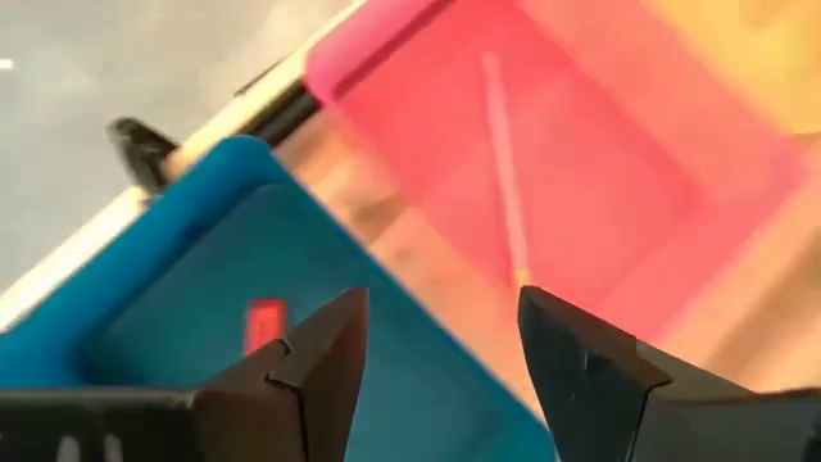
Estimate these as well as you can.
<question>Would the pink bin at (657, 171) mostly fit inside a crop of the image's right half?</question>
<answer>yes</answer>
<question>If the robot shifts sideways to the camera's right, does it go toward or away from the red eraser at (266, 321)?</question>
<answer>away from</answer>
